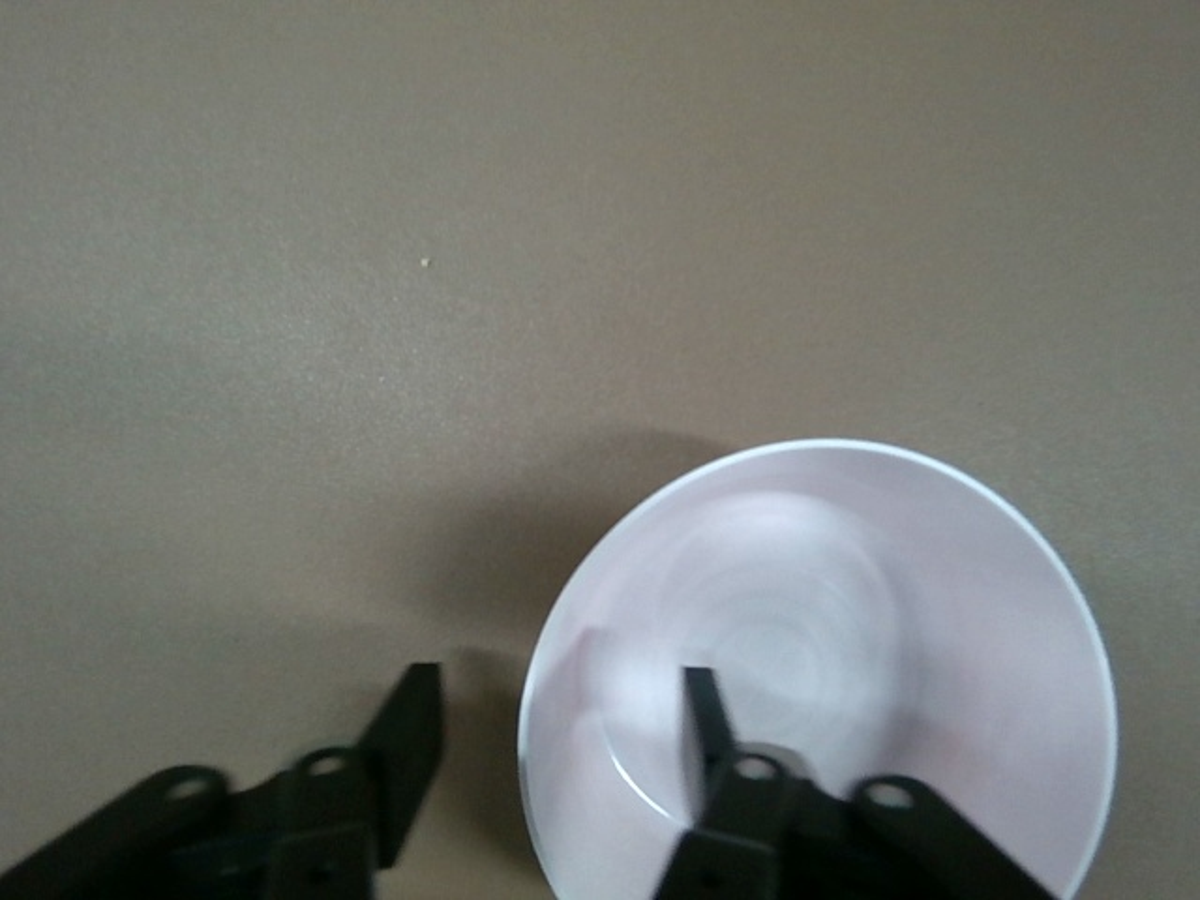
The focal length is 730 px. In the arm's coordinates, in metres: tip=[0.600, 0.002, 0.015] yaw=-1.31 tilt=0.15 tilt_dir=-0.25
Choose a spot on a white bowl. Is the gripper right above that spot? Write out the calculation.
White bowl: pixel (885, 623)
Spot straight below the gripper: (560, 732)
Error right in the image ≈ 0.080 m
Error up in the image ≈ 0.020 m
Image right, in the arm's axes = (cos(yaw), sin(yaw)) = (cos(-1.31), sin(-1.31)) = (0.258, -0.966)
Image up, in the arm's axes = (-sin(yaw), cos(yaw)) = (0.966, 0.258)
Move = error right × image right + error up × image up = 0.080 × (0.258, -0.966) + 0.020 × (0.966, 0.258) = (0.040, -0.072) m
Goal = tip + move = (0.600, 0.002) + (0.040, -0.072) = (0.640, -0.070) m
Distance to move = √(0.040² + (-0.072)²) = 0.082 m
Lined up (within 0.02 m)? 0.082 ≥ 0.02, so no
